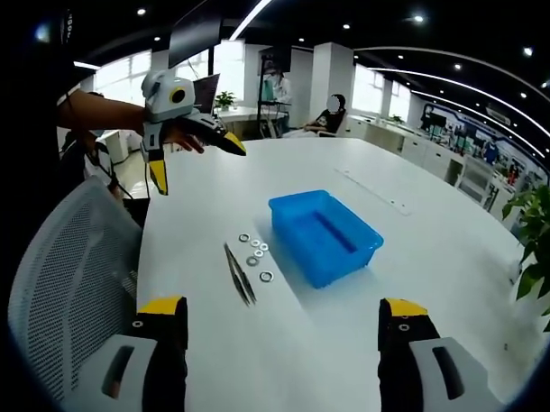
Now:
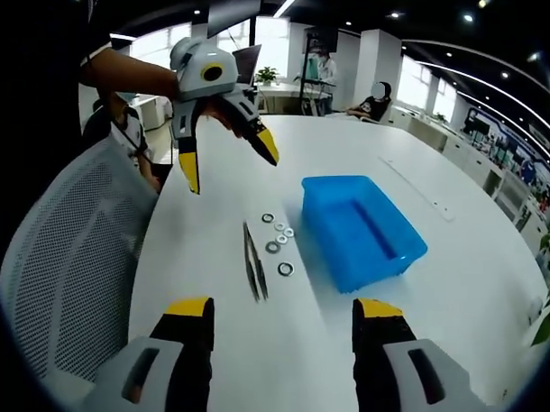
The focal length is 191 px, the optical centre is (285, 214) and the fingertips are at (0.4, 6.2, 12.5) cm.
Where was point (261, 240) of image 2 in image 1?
[241, 256]
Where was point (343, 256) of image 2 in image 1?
[312, 257]
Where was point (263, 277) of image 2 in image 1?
[249, 286]
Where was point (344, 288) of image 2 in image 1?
[318, 284]
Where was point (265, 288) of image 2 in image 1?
[252, 294]
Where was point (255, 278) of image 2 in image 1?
[243, 287]
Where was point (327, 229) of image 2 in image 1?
[296, 239]
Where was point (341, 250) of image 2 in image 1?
[309, 253]
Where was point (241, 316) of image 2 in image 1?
[234, 321]
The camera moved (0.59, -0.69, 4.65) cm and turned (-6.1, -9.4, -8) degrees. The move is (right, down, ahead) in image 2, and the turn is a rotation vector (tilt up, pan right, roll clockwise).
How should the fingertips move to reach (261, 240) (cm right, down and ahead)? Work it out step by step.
Match in image 1: (241, 256)
Lens distortion: too large to triangulate
Depth by eye ≈ 25.2 cm
Right of the camera = (x − centre x) × depth / focal length = (261 − 285) × 25.2 / 191 = -3.2 cm
Down from the camera = (y − centre y) × depth / focal length = (240 − 214) × 25.2 / 191 = 3.4 cm
Offset = (right, down, depth) − fingertips = (-3.2, 3.4, 25.2) − (0.4, 6.2, 12.5) = (-3.6, -2.8, 12.7) cm
Between the fingers? no
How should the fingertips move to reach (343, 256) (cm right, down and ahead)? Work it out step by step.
Match in image 1: (312, 257)
Lens distortion: too large to triangulate
Depth by eye ≈ 18.0 cm
Right of the camera ≈ 5.8 cm
Down from the camera ≈ 4.1 cm
Offset = (right, down, depth) − fingertips = (5.8, 4.1, 18.0) − (0.4, 6.2, 12.5) = (5.4, -2.1, 5.5) cm
Between the fingers? no
